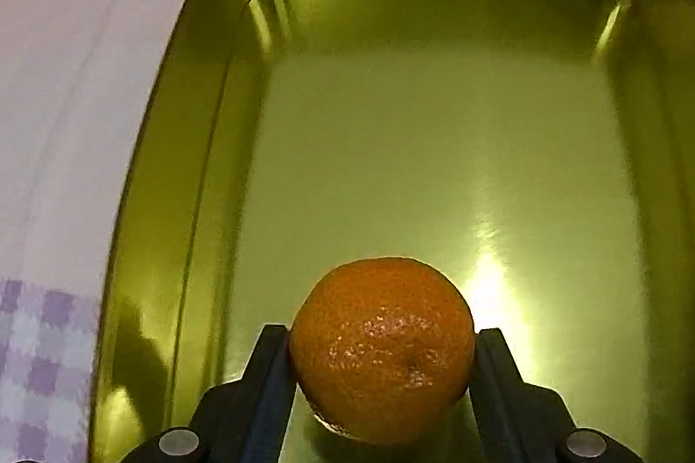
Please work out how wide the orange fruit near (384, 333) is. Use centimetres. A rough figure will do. 4
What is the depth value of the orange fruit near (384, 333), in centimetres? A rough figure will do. 10
